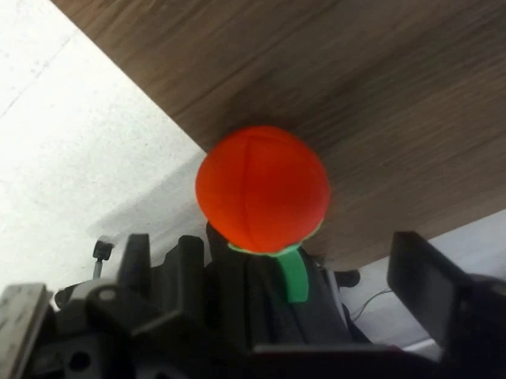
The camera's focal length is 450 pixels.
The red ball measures 5 cm across.
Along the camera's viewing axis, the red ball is 17 cm out.
